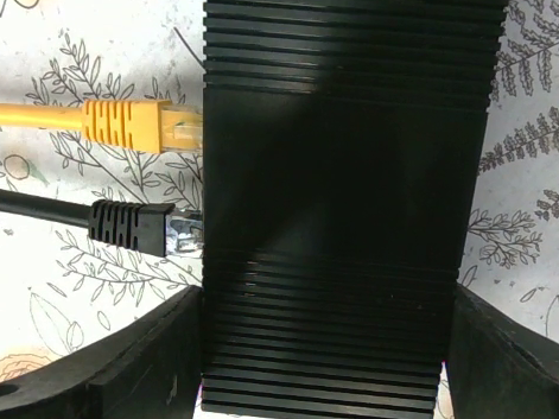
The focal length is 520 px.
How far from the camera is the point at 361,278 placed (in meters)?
0.127

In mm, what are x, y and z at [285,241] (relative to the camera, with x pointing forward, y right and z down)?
(128, 2, 8)

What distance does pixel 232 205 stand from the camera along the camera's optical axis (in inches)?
5.03

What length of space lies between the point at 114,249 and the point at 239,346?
0.060m

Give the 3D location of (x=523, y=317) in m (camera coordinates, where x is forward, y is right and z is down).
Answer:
(0.150, 0.075, 0.033)

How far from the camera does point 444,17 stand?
0.109m

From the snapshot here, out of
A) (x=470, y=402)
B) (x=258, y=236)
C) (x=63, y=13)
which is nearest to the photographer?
(x=470, y=402)

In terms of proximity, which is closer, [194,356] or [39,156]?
[194,356]

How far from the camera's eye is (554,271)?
0.474 ft

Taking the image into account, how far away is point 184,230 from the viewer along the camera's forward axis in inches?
5.56

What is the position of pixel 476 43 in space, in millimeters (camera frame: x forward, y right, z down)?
(109, 43, -36)

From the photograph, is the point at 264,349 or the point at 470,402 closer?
the point at 470,402

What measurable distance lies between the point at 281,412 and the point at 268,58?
9.3 cm

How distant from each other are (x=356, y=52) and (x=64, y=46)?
9.0cm

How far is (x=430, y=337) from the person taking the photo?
128mm

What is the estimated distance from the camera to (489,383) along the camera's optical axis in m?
0.095

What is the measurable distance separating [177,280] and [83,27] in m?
0.080

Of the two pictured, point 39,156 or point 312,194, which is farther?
point 39,156

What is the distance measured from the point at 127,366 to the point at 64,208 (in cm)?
7.3

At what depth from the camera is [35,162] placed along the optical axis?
0.168m

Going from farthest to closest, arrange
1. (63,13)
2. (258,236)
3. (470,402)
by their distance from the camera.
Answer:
(63,13), (258,236), (470,402)

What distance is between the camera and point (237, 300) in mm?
134

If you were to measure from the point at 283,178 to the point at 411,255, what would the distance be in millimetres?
37
